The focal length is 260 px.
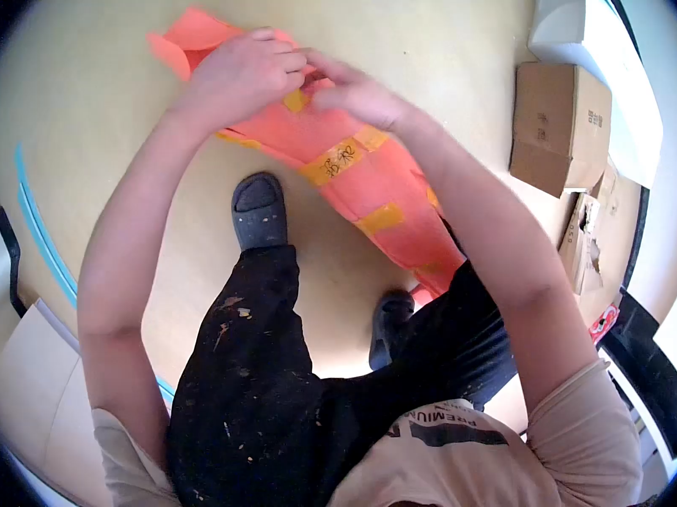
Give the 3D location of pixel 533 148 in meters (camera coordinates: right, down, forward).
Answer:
(0.423, -0.225, 0.414)

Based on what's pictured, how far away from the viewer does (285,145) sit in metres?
0.360

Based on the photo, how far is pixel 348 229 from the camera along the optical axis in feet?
2.008

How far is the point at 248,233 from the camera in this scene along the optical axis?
476 millimetres

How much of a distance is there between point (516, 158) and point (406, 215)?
0.332m

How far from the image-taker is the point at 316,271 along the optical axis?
2.071ft

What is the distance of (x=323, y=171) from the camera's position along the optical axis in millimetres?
389

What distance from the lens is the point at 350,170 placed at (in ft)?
1.279

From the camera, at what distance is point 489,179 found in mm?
227

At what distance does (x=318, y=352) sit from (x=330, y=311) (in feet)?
0.488

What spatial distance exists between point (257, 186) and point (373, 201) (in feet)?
0.709

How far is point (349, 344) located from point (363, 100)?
26.73 inches

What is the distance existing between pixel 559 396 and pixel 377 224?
378mm

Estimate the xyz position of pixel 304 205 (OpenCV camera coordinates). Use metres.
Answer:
(-0.074, -0.106, 0.563)

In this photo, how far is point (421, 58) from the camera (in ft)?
1.286

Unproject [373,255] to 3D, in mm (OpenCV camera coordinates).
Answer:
(88, 4, 652)

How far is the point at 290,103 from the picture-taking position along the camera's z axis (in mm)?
307
